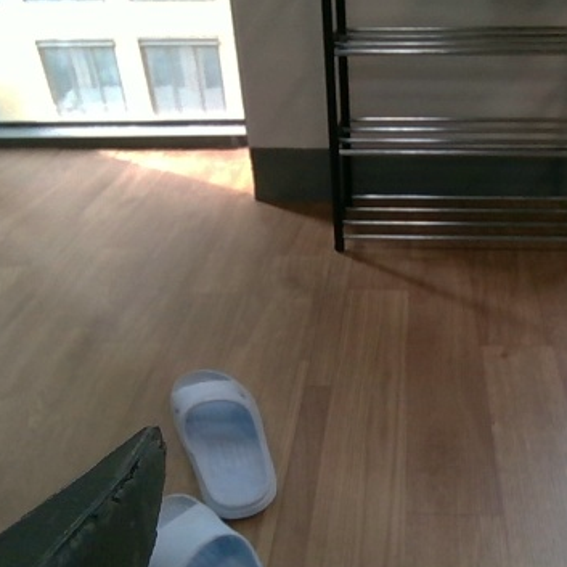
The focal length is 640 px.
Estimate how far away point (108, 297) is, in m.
1.07
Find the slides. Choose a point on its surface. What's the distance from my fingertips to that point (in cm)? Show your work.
Where the fingertips would meet: pixel (429, 450), depth: about 10.0 cm
Slides: pixel (227, 445), depth: about 76.2 cm
Forward = object depth - fingertip depth = 76.2 - 10.0 = 66.2 cm
Right of the fingertips: about -18.9 cm
Down from the fingertips: about 14.4 cm
Distance = sqrt(forward^2 + right^2 + down^2) = sqrt(66.2^2 + (-18.9)^2 + 14.4^2) = 70.3 cm
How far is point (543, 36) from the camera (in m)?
1.16
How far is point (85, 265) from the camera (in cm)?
116.4
